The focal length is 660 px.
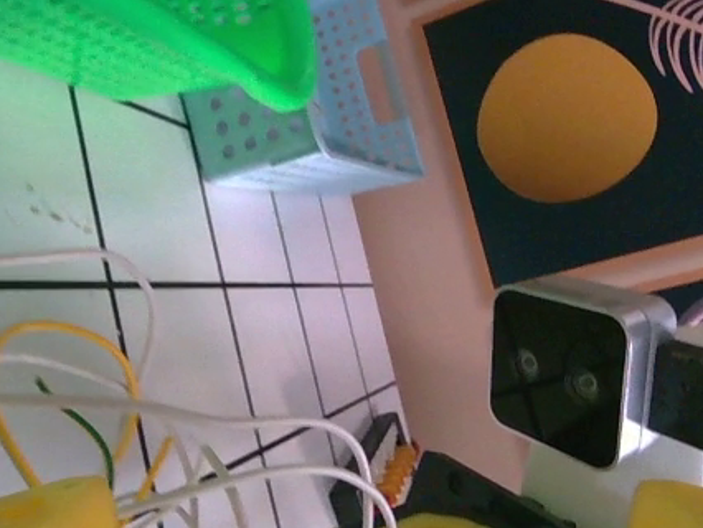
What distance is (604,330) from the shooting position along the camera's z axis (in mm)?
155

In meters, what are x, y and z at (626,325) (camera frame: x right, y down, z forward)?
(0.064, 0.014, 0.151)

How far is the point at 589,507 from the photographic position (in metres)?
0.17

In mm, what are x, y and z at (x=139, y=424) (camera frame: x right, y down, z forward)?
(-95, 72, 291)

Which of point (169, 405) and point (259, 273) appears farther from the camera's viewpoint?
point (259, 273)

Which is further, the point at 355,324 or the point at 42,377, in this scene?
the point at 355,324

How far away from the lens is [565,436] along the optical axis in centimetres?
16.8

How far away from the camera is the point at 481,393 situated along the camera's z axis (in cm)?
69.6

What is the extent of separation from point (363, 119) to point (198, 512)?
0.43m

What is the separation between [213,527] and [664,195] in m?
0.54

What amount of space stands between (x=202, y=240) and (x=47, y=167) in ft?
0.37

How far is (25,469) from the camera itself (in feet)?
0.75

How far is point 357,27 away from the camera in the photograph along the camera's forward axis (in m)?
0.64

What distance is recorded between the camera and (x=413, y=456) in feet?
1.82

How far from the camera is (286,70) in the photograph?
32.4 centimetres

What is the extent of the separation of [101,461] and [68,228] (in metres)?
0.10

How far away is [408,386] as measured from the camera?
718 millimetres

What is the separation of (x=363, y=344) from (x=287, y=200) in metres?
0.16

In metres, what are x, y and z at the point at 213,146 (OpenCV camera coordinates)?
(-0.083, -0.071, 0.394)

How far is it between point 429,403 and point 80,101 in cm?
50.9

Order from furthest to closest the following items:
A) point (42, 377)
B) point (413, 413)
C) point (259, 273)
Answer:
point (413, 413) > point (259, 273) > point (42, 377)

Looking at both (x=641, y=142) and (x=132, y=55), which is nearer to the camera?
(x=132, y=55)

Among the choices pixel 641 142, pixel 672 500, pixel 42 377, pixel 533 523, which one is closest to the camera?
pixel 672 500
